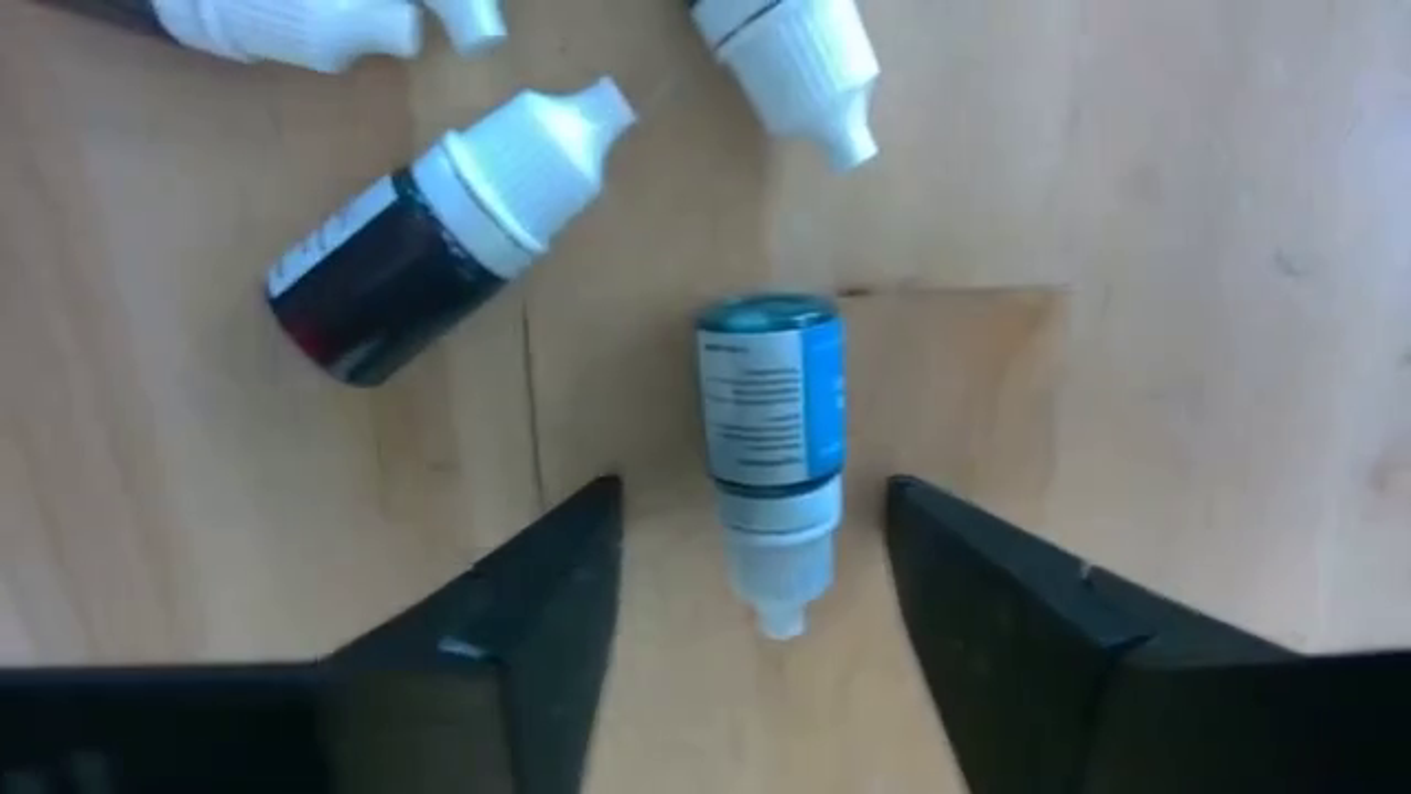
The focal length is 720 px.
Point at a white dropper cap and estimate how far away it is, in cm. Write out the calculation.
Pixel: (311, 34)
Edges: (175, 36), (419, 36)
Span in the image = 419 - 175 = 244 px
True span ≈ 2.5 cm
Distance = focal length × true span / span in the image = 720 × 2.5 / 244 = 7.4 cm
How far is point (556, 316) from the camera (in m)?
0.099
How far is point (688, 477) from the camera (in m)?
0.106
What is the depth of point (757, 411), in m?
0.085
